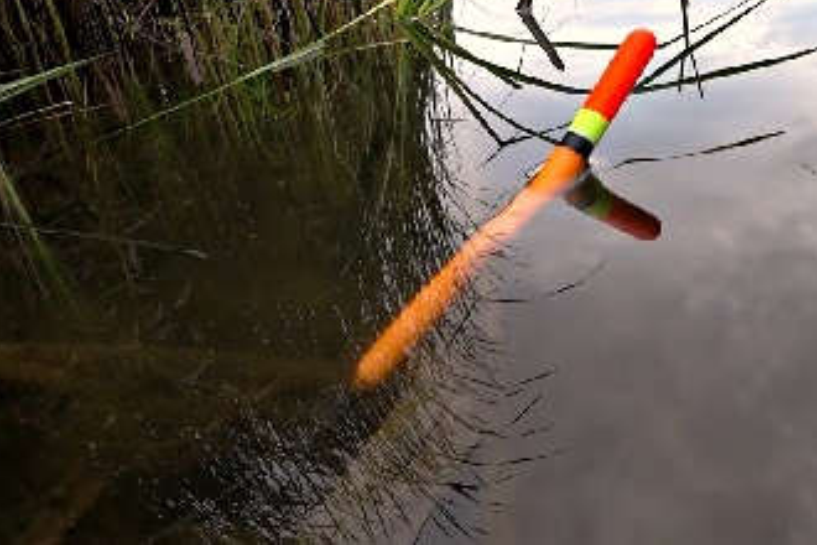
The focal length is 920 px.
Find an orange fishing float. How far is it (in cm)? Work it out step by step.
Pixel: (518, 211)
Edge pixels: (360, 387), (652, 33)
Size in pixels = sqrt((652 - 360)^2 + (387 - 33)^2) = 459 px
True size ≈ 17.0 cm
Distance = focal length * true size / size in pixels = 920 * 17.0 / 459 = 34.1 cm
